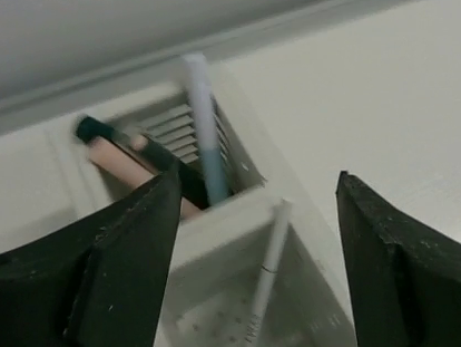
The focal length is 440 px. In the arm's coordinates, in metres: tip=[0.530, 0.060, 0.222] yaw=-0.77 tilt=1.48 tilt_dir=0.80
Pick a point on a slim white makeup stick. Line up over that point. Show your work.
Slim white makeup stick: pixel (263, 288)
Spot straight below the gripper: (264, 258)
Error right in the picture: about 0.000 m
Error up in the picture: about -0.010 m
Picture right, in the arm's axes = (cos(yaw), sin(yaw)) = (cos(-0.77), sin(-0.77)) = (0.718, -0.696)
Picture up, in the arm's axes = (-sin(yaw), cos(yaw)) = (0.696, 0.718)
Move = error right * picture right + error up * picture up = 0.000 * (0.718, -0.696) + (-0.010) * (0.696, 0.718) = (-0.007, -0.007) m
New position = tip + move = (0.530, 0.060) + (-0.007, -0.007) = (0.523, 0.053) m
Length of the move = sqrt((-0.007)^2 + (-0.007)^2) = 0.010 m
Lined up before the move (within 0.02 m)? 0.010 < 0.02, so yes
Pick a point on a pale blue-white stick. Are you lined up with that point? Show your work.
Pale blue-white stick: pixel (205, 126)
Spot straight below the gripper: (264, 258)
Error right in the picture: about -0.034 m
Error up in the picture: about 0.074 m
Picture right, in the arm's axes = (cos(yaw), sin(yaw)) = (cos(-0.77), sin(-0.77)) = (0.718, -0.696)
Picture up, in the arm's axes = (-sin(yaw), cos(yaw)) = (0.696, 0.718)
Move = error right * picture right + error up * picture up = -0.034 * (0.718, -0.696) + 0.074 * (0.696, 0.718) = (0.027, 0.077) m
New position = tip + move = (0.530, 0.060) + (0.027, 0.077) = (0.557, 0.137) m
Length of the move = sqrt(0.027^2 + 0.077^2) = 0.082 m
Lined up (within 0.02 m)? 0.082 >= 0.02, so no
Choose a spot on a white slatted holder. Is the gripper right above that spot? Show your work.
White slatted holder: pixel (310, 227)
Spot straight below the gripper: (264, 258)
Error right in the picture: about 0.024 m
Error up in the picture: about 0.013 m
Picture right, in the arm's axes = (cos(yaw), sin(yaw)) = (cos(-0.77), sin(-0.77)) = (0.718, -0.696)
Picture up, in the arm's axes = (-sin(yaw), cos(yaw)) = (0.696, 0.718)
Move = error right * picture right + error up * picture up = 0.024 * (0.718, -0.696) + 0.013 * (0.696, 0.718) = (0.026, -0.007) m
New position = tip + move = (0.530, 0.060) + (0.026, -0.007) = (0.556, 0.053) m
Length of the move = sqrt(0.026^2 + (-0.007)^2) = 0.027 m
Lined up (within 0.02 m)? 0.027 >= 0.02, so no
